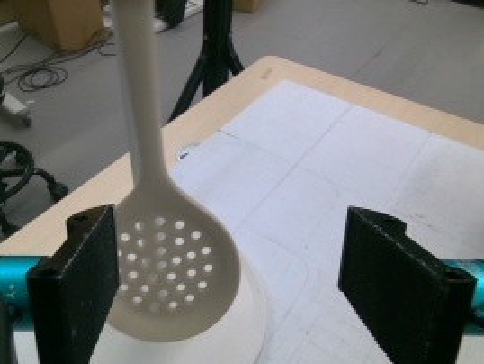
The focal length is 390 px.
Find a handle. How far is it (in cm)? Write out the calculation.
Position in the image: (143, 42)
Opposite edges: (122, 92), (156, 88)
Span in the image = √((156 − 122)² + (92 − 88)²) = 34 px
Physical span ≈ 1.8 cm
Depth = focal length × physical span / span in the image = 390 × 1.8 / 34 = 20.6 cm
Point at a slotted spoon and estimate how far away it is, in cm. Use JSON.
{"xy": [177, 253], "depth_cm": 25.4}
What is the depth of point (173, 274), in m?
0.26
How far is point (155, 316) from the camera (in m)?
0.27
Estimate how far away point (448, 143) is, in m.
0.57
